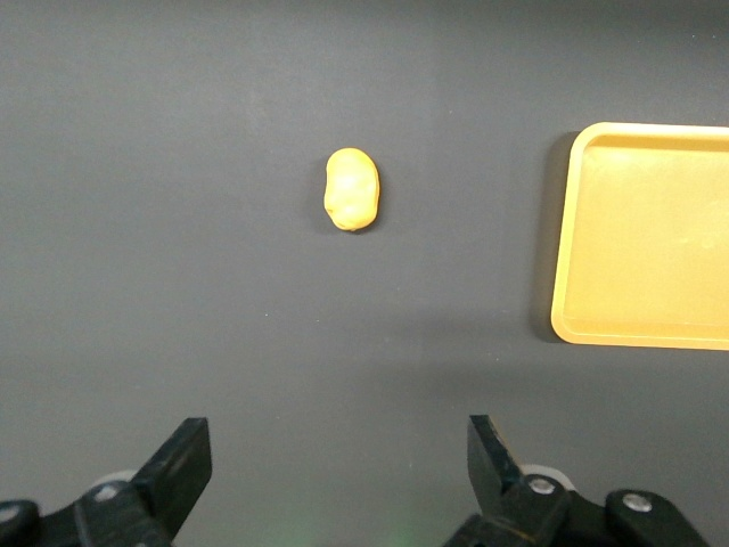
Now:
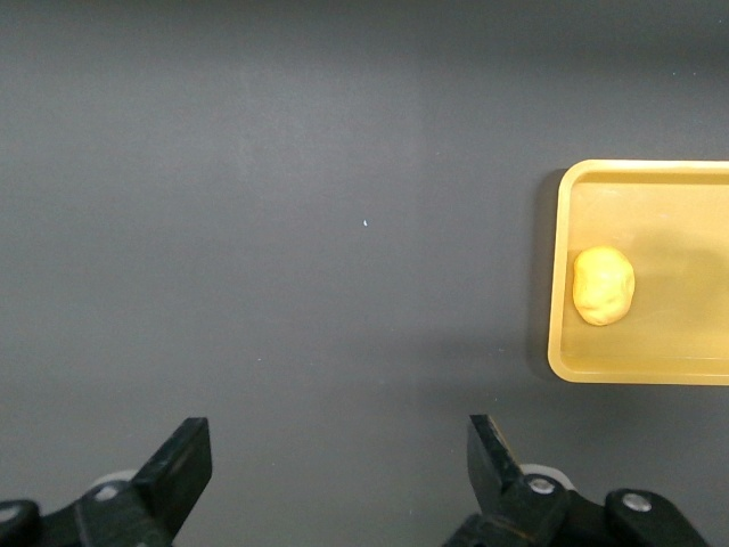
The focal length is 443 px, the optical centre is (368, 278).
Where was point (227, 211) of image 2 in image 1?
[236, 165]
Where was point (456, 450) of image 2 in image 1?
[457, 408]
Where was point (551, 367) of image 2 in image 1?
[554, 329]
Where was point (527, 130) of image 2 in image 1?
[542, 91]
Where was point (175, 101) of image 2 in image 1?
[184, 49]
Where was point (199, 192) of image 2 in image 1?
[208, 144]
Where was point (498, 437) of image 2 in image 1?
on the gripper
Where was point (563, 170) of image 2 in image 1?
[575, 132]
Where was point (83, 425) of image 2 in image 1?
[90, 377]
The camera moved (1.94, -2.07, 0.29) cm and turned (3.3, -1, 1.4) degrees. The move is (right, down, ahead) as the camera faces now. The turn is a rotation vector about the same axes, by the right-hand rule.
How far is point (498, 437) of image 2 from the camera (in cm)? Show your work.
Same point in image 1: it moves with the camera, so can't triangulate
Estimated depth ~ 13.2 cm
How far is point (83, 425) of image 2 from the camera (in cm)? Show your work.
Same point in image 1: (90, 377)
Lens distortion: small
Without the rotation = (90, 377) rotated by (-3.3, 1, -1.4) degrees = (99, 410)
Shift in x = 99 - 83 = 16 px
Pixels from centre = 99 - 368 = -269 px
Depth = (focal length * move right - pixels from centre * move ahead) / shift = (443 * 1.94 - (-269) * 0.29) / 16 = (859.42 - (-78.01)) / 16 = 937.43 / 16 = 58.6 cm
